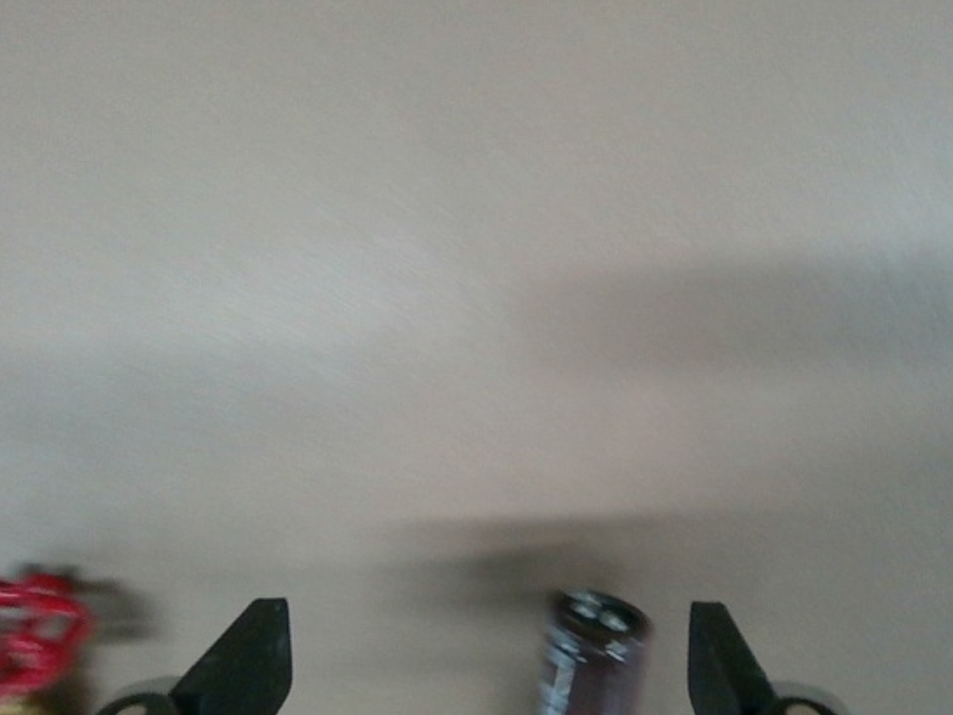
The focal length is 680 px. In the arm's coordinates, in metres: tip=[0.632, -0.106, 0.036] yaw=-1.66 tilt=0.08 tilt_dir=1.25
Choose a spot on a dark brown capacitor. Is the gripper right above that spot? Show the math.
Dark brown capacitor: at (598, 635)
Going straight down, the gripper lands at: (509, 574)
Offset right in the image ≈ 0.027 m
Offset up in the image ≈ -0.009 m
Image right, in the arm's axes = (cos(yaw), sin(yaw)) = (cos(-1.66), sin(-1.66)) = (-0.089, -0.996)
Image up, in the arm's axes = (-sin(yaw), cos(yaw)) = (0.996, -0.089)
Move = offset right * image right + offset up * image up = 0.027 * (-0.089, -0.996) + (-0.009) * (0.996, -0.089) = (-0.011, -0.026) m
Goal = tip + move = (0.632, -0.106) + (-0.011, -0.026) = (0.621, -0.132) m
Length of the move = sqrt((-0.011)^2 + (-0.026)^2) = 0.028 m
Lined up (within 0.02 m)? 0.028 >= 0.02, so no
